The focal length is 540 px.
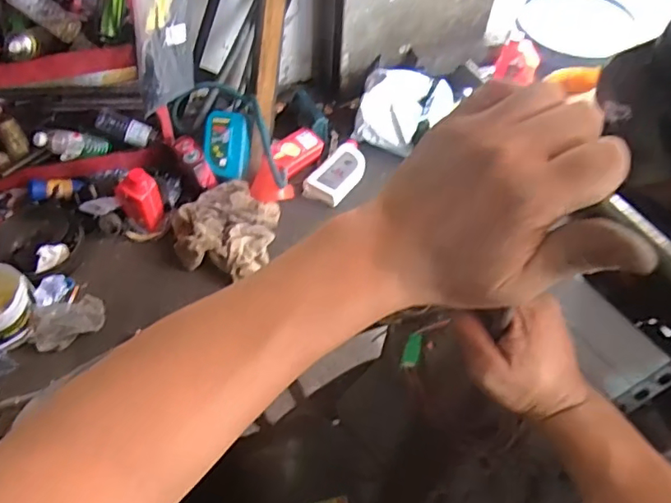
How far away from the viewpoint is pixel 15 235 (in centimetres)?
135.1

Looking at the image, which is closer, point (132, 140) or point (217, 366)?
point (217, 366)

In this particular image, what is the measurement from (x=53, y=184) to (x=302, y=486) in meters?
1.08

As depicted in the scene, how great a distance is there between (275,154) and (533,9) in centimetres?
115.1

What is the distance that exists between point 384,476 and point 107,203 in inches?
41.01

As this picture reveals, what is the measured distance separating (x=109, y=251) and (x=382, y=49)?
1062 mm

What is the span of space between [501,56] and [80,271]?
1451 millimetres

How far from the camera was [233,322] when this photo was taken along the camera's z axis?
25.3cm

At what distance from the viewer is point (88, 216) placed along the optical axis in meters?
1.45

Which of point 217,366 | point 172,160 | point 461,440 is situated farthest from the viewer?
point 172,160

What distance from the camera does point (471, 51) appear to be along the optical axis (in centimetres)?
181.1

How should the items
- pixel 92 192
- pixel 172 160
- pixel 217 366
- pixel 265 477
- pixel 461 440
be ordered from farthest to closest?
pixel 172 160 → pixel 92 192 → pixel 265 477 → pixel 461 440 → pixel 217 366

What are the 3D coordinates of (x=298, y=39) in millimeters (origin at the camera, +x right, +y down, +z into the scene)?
(-125, -699, 1742)

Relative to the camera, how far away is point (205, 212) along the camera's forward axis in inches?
54.31

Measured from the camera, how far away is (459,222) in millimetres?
254

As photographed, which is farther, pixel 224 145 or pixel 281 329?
pixel 224 145

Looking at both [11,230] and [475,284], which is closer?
[475,284]

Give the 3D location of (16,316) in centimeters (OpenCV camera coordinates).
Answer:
(-72.2, 14.6, 114.0)

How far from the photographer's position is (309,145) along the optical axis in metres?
1.57

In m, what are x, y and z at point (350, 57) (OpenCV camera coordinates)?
(0.043, -0.620, 1.716)

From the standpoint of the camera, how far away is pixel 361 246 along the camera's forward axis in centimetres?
26.7

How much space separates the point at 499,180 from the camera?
0.811 ft

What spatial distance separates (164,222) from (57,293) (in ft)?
1.08
